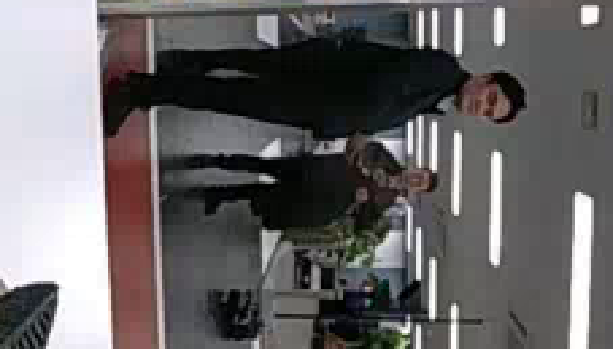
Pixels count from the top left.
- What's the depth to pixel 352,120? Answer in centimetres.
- About 252.6 centimetres
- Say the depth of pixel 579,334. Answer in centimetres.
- About 428.9 centimetres
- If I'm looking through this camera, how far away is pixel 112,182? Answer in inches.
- About 103.2 inches
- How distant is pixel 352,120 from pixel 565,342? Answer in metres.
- About 3.149 metres
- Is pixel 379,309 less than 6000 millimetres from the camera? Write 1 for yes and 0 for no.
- 0
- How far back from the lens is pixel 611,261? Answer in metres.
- About 3.792 metres
